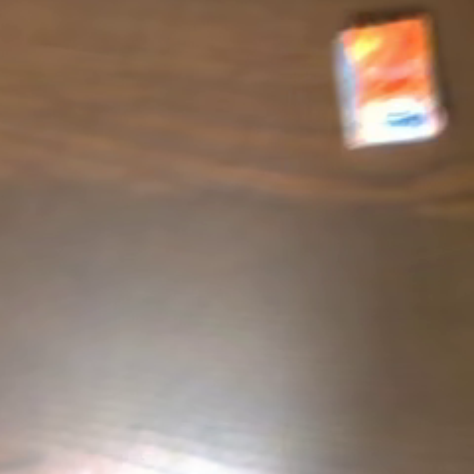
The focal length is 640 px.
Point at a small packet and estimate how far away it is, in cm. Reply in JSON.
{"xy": [384, 50], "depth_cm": 39.4}
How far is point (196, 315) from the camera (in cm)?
41.5
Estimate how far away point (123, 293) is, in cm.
42.0
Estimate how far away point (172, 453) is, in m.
0.408
